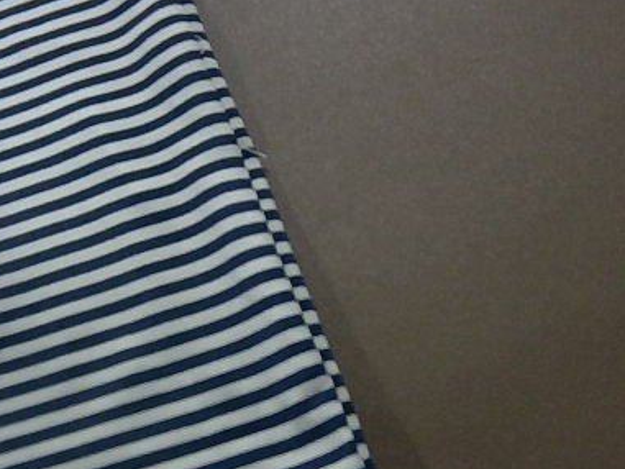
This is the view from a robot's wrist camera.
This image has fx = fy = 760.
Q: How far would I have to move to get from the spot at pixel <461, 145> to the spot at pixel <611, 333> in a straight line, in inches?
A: 2.3 in
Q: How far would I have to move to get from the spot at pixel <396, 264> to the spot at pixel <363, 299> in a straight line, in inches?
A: 0.5 in
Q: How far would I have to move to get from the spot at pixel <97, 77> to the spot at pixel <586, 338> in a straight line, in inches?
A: 5.6 in
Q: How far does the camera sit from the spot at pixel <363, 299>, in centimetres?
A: 18.7 cm
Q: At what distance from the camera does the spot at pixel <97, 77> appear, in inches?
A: 8.2 in
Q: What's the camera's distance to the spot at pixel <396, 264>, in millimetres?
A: 189 mm
